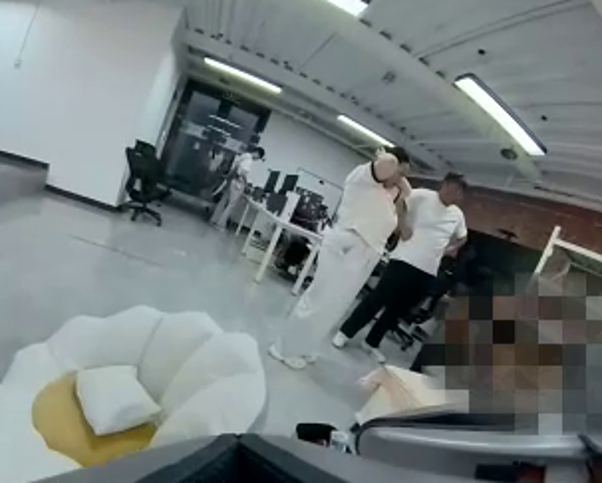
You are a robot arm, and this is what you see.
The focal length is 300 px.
- How far does the spot at (312, 360) sit from the spot at (281, 356) (m)? No need to be exact. Return JSON.
- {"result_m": 0.3}
- Is it the case that the spot at (106, 394) is closer to the camera than the spot at (4, 360)? Return JSON.
- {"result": true}
- Is it the case that the spot at (312, 360) is closer to the camera than the spot at (167, 269)? Return JSON.
- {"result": true}
- From the camera's point of view, which is nearer: the spot at (293, 130) or the spot at (370, 356)? Return JSON.
- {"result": "spot at (370, 356)"}
- Depth estimate for the spot at (281, 356), please. (Unit: m) No need to be exact. Return JSON.
- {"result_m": 1.9}
- How far from the spot at (370, 356) is the spot at (167, 269) (m)? No need to be exact. Return JSON.
- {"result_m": 2.0}
